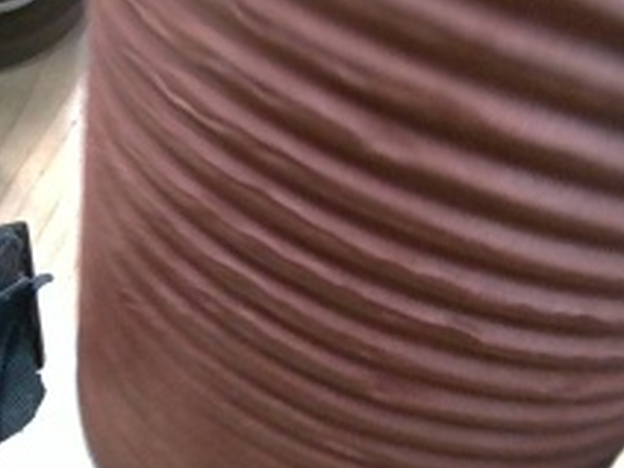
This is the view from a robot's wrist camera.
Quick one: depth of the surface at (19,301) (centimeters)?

It's roughly 7.9cm from the lens.

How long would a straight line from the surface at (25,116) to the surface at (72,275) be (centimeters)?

Looks like 6.0cm.

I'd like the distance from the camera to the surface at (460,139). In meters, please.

Approximately 0.043m.

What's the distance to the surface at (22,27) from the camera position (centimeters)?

The camera is 20.7cm from the surface at (22,27).

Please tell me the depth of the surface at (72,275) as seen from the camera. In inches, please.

The camera is 7.3in from the surface at (72,275).

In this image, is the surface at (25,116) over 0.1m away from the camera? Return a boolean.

true

